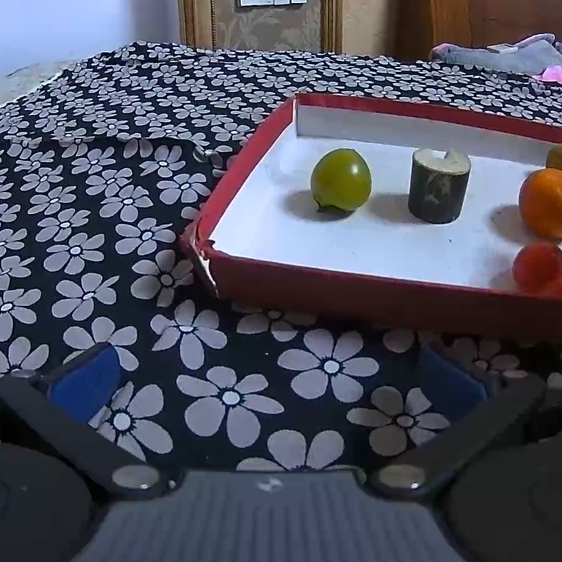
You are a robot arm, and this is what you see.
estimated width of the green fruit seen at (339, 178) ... 3.4 centimetres
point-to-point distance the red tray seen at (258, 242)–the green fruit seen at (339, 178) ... 5.6 centimetres
